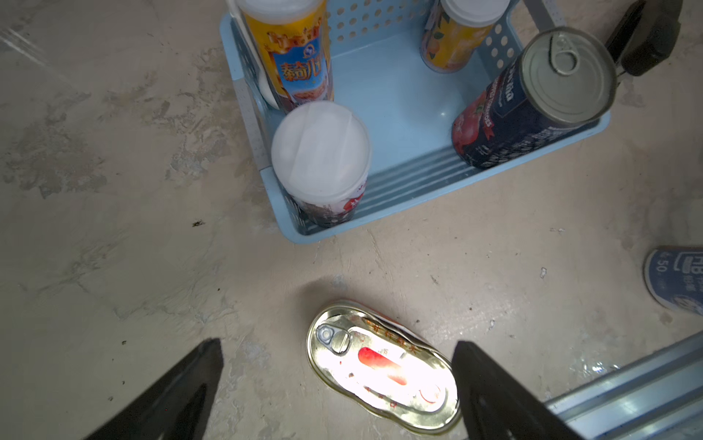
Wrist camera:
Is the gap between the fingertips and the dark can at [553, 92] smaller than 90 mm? No.
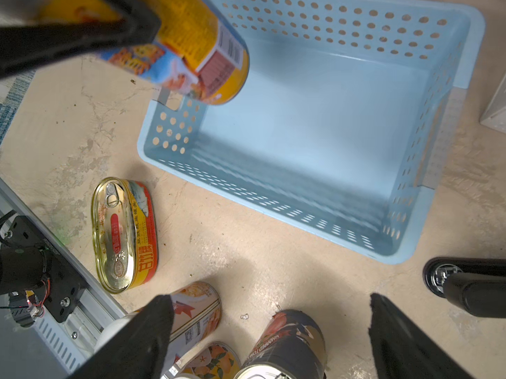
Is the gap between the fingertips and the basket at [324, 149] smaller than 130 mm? No.
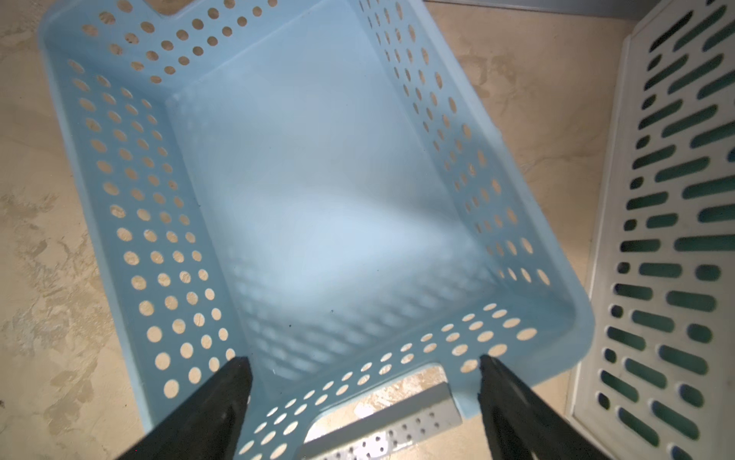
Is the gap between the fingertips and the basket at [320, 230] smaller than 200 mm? Yes.
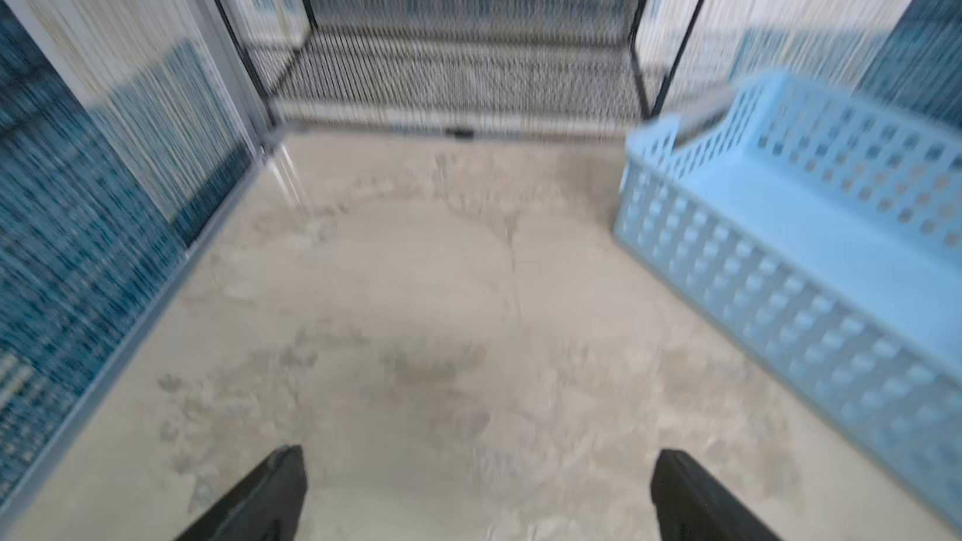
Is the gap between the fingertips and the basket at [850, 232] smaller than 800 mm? Yes.
